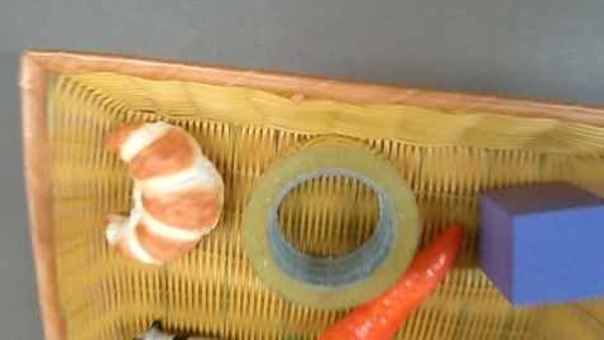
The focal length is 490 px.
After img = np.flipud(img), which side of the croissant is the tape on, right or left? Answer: right
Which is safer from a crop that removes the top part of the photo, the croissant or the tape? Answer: the tape
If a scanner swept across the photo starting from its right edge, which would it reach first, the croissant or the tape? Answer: the tape
